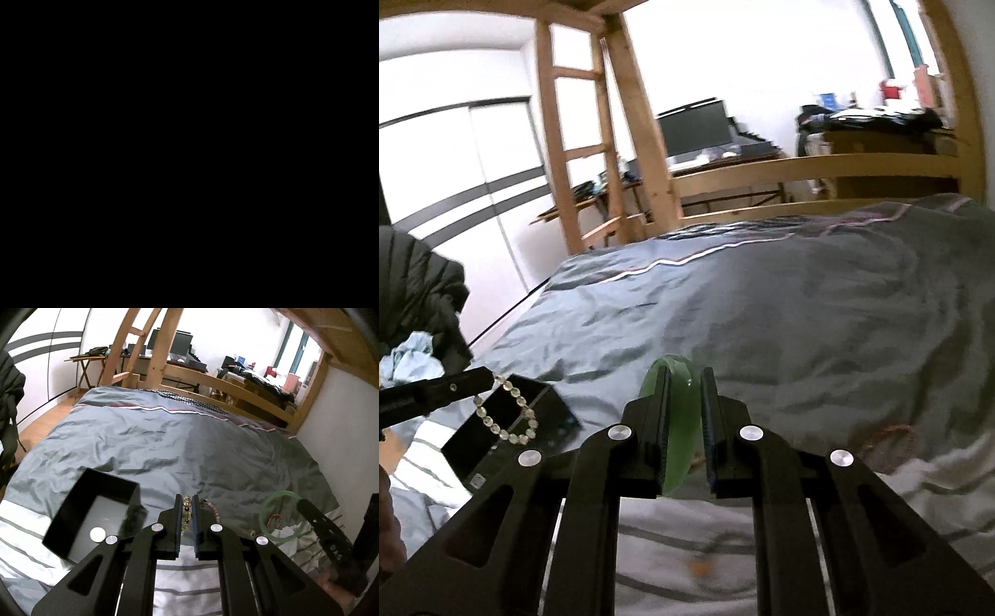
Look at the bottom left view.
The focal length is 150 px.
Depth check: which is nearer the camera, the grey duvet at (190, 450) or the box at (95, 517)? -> the box
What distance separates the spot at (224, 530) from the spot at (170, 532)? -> around 30 mm
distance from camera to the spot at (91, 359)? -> around 1084 mm
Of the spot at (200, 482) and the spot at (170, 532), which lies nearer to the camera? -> the spot at (170, 532)
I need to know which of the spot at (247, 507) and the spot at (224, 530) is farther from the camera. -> the spot at (247, 507)
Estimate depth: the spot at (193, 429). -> around 516 mm
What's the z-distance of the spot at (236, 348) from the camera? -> around 1389 mm
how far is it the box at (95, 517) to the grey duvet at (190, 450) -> around 299 mm
